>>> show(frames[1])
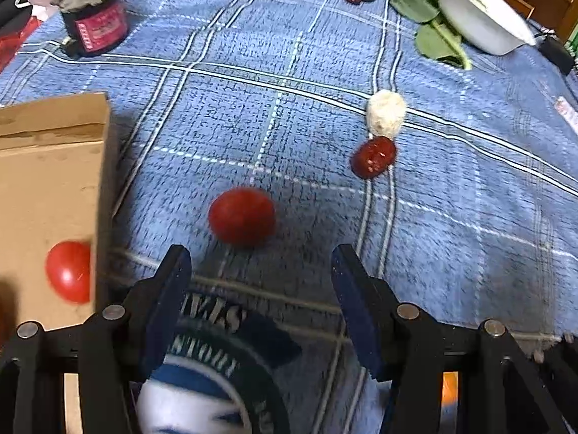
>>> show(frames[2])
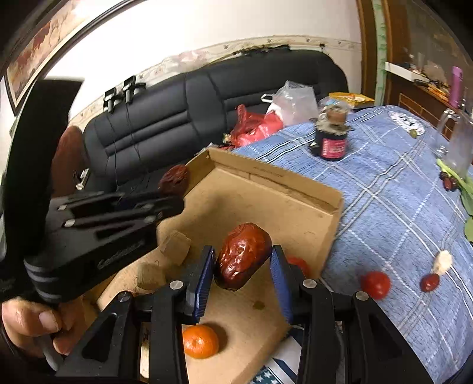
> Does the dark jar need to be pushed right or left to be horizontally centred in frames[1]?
right
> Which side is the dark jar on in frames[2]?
right
